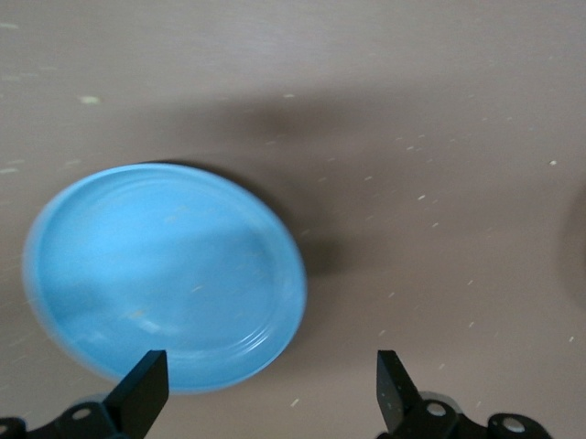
- Is the gripper more to the left than the blue plate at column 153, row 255 is?
- no
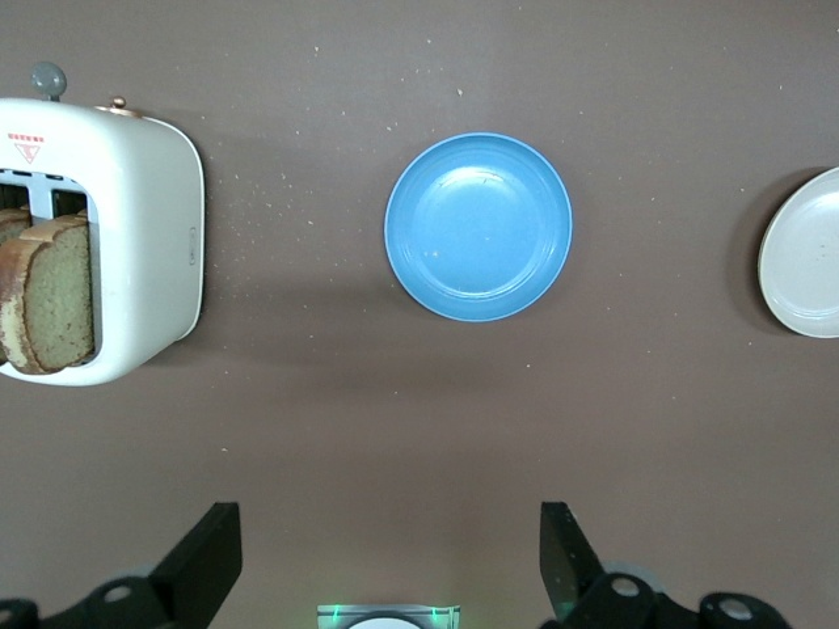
- Is the gripper more to the left than the white toaster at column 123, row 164 is?
- no
